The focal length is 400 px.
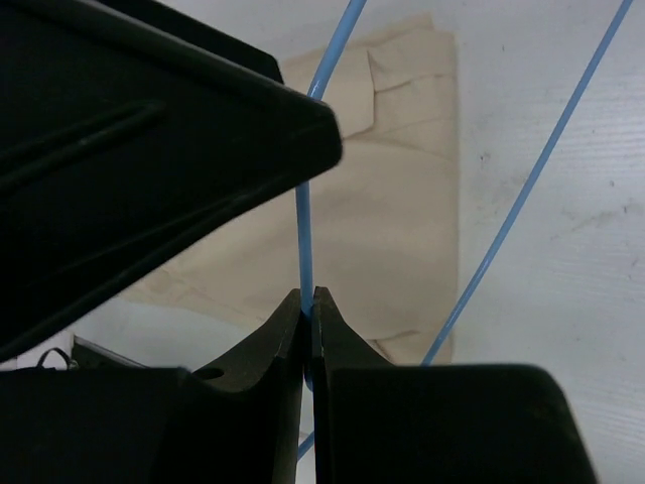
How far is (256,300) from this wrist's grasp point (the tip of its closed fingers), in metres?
0.277

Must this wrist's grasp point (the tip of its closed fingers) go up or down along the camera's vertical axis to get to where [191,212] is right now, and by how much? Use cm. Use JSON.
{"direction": "up", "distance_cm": 2.5}

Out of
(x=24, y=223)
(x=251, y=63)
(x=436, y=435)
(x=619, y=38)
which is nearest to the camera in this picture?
(x=436, y=435)

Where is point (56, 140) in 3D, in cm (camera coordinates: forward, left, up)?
(6.1, 4.1, 1.6)

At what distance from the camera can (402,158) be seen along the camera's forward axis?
32.4 centimetres

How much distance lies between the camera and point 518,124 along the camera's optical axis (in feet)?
0.921

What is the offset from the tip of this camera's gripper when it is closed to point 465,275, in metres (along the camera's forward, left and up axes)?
(0.155, -0.113, -0.004)

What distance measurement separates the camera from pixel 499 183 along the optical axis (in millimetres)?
290

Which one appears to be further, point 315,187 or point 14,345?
point 315,187

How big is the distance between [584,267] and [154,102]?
28.6 cm

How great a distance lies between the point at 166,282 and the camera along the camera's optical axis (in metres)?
0.494

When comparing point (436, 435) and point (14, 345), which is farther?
point (14, 345)

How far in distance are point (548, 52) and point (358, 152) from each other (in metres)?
0.153

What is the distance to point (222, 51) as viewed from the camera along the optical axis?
11.5 centimetres

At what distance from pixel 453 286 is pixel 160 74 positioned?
0.284 metres

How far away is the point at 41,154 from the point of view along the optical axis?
0.061 meters

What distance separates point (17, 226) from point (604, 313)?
0.308 metres

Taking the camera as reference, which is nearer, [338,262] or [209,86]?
[209,86]

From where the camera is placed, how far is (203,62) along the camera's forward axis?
0.209 ft

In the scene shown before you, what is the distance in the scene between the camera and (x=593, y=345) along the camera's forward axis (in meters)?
0.262

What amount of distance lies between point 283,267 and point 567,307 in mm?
243

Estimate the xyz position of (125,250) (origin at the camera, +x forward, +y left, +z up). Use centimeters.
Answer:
(7.3, 3.6, -0.1)

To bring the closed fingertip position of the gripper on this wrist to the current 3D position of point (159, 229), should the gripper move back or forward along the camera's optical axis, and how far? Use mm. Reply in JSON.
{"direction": "back", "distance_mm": 75}

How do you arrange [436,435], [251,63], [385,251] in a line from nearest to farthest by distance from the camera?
[436,435], [251,63], [385,251]

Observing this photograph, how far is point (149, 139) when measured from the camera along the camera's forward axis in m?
0.066

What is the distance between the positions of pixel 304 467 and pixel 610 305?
0.268 metres

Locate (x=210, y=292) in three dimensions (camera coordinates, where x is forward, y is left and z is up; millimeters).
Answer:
(453, 130, -55)
